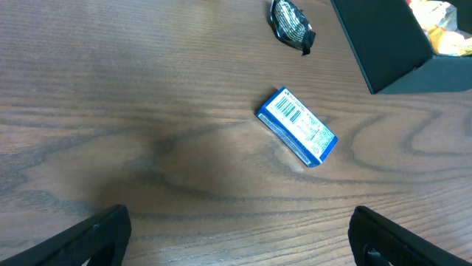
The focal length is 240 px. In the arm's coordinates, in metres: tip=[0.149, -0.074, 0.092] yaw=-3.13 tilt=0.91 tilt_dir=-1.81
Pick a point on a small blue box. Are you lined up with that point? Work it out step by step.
Small blue box: pixel (285, 115)
Going straight down, the gripper lands at: (194, 228)
Error right in the image ≈ 0.073 m
Error up in the image ≈ 0.099 m
Image right, in the arm's axes = (cos(yaw), sin(yaw)) = (cos(-3.13), sin(-3.13)) = (-1.000, -0.012)
Image up, in the arm's axes = (-sin(yaw), cos(yaw)) = (0.012, -1.000)
Move = error right · image right + error up · image up = 0.073 · (-1.000, -0.012) + 0.099 · (0.012, -1.000) = (-0.072, -0.100) m
Goal = tip + move = (0.149, -0.074) + (-0.072, -0.100) = (0.077, -0.174) m
Length of the move = √((-0.072)² + (-0.100)²) = 0.123 m
Lined up (within 0.02 m)? 0.123 ≥ 0.02, so no
